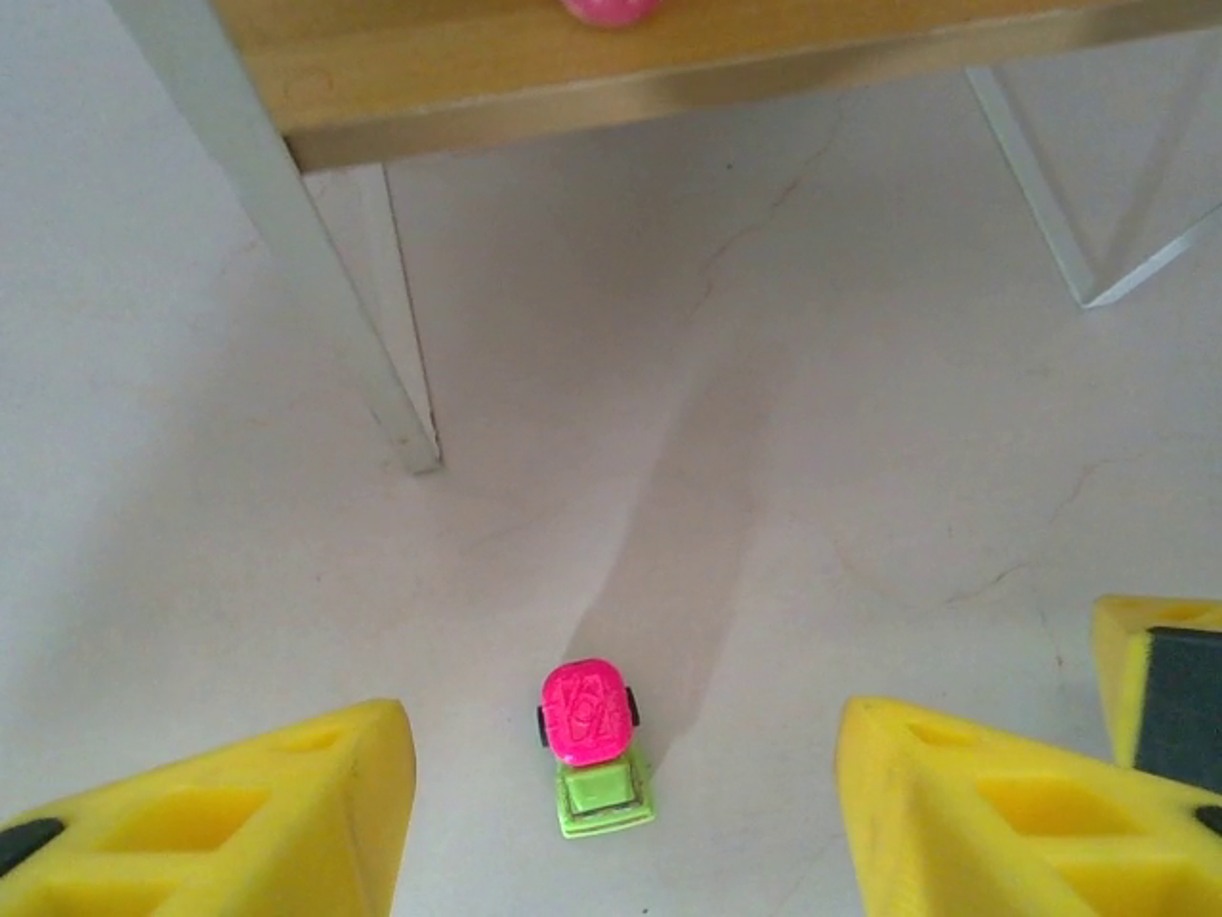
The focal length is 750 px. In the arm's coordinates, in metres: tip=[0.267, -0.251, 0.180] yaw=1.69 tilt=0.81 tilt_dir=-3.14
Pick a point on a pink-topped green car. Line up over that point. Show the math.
Pink-topped green car: at (594, 736)
Going straight down, the gripper lands at: (573, 734)
Error right in the picture ≈ 0.006 m
Error up in the picture ≈ 0.000 m
Picture right, in the arm's axes = (cos(yaw), sin(yaw)) = (cos(1.69), sin(1.69)) = (-0.119, 0.993)
Picture up, in the arm's axes = (-sin(yaw), cos(yaw)) = (-0.993, -0.119)
Move = error right * picture right + error up * picture up = 0.006 * (-0.119, 0.993) + 0.000 * (-0.993, -0.119) = (-0.001, 0.006) m
New position = tip + move = (0.267, -0.251) + (-0.001, 0.006) = (0.266, -0.245) m
Distance to move = sqrt((-0.001)^2 + 0.006^2) = 0.006 m
Already lined up (within 0.02 m)? 0.006 < 0.02, so yes
